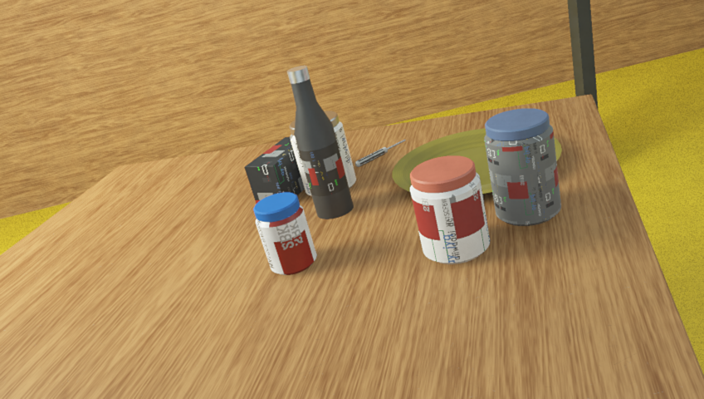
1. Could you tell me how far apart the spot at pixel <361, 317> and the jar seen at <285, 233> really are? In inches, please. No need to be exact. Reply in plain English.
In the real scene, the spot at pixel <361, 317> and the jar seen at <285, 233> are separated by 6 inches, point to point.
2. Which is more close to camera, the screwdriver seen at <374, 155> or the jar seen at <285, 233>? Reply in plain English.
The nearer to the camera, of the screwdriver seen at <374, 155> and the jar seen at <285, 233>, is the jar.
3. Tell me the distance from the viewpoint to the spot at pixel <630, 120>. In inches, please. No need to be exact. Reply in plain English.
The spot at pixel <630, 120> is at a depth of 103 inches.
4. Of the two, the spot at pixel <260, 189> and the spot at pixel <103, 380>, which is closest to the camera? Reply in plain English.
The spot at pixel <260, 189> and the spot at pixel <103, 380> differ in depth, and the closer of them is the spot at pixel <103, 380>.
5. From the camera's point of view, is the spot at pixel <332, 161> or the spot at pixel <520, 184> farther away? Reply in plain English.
Ranking the spot at pixel <520, 184> and the spot at pixel <332, 161> by depth, the farther comes out as the spot at pixel <332, 161>.
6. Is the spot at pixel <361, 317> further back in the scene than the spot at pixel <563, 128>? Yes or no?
No.
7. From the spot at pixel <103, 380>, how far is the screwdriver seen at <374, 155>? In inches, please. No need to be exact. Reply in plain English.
As the crow flies, the spot at pixel <103, 380> to the screwdriver seen at <374, 155> is 24 inches.
